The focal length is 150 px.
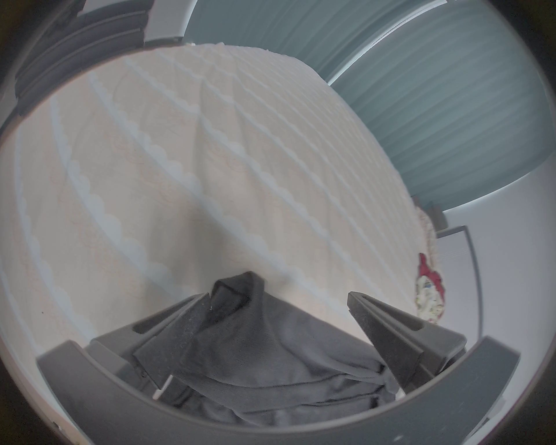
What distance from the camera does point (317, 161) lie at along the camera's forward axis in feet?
0.871

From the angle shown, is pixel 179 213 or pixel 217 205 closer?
pixel 179 213

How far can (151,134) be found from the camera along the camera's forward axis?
0.117 m

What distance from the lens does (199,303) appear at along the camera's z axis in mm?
79

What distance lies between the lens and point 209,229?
129 millimetres

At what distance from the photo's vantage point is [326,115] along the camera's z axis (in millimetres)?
406

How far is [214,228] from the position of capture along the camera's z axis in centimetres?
13.1

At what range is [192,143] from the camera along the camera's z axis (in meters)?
0.141

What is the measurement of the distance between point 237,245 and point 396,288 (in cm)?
45.5

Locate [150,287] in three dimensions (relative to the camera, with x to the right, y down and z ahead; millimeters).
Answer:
(-97, 50, 88)

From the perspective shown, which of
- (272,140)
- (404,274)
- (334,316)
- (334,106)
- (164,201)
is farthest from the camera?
(334,106)

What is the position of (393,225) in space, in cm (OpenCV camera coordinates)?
(39.4, 0.9, 43.5)

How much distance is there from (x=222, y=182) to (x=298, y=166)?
129 millimetres

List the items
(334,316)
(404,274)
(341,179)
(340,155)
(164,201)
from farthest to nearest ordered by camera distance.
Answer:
(404,274)
(340,155)
(341,179)
(334,316)
(164,201)

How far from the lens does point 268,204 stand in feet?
0.566

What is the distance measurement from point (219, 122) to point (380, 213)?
445 mm

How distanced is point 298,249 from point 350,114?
33.62 inches

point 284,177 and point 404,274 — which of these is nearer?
point 284,177

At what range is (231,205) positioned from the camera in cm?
14.7

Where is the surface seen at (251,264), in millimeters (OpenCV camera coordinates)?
(-25, 40, 141)

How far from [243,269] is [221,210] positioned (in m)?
0.060

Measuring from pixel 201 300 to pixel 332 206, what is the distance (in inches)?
9.07

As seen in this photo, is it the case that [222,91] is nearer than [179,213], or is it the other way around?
[179,213]
